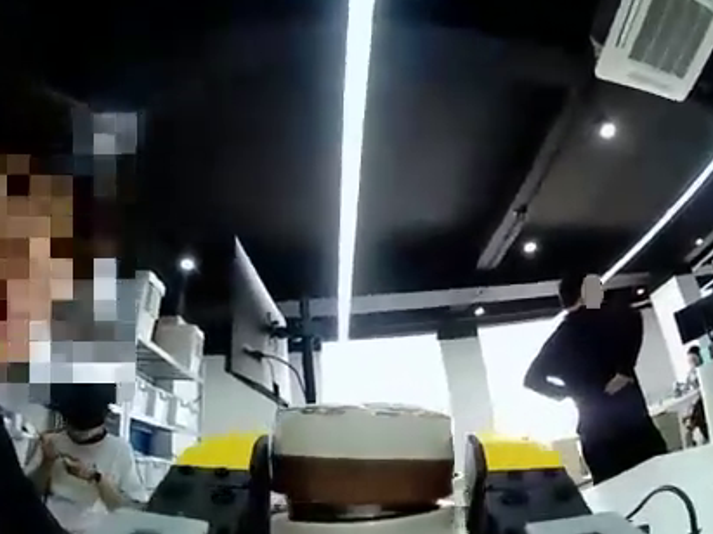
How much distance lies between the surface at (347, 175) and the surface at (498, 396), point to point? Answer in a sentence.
My estimate is 3.68 meters.
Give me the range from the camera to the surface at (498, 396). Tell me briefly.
Roughly 4.37 meters from the viewpoint.
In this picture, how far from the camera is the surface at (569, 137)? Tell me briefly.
About 2.42 meters from the camera.
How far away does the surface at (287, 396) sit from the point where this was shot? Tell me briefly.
1.06 meters or so.
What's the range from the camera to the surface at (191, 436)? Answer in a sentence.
I'd estimate 2.97 meters.
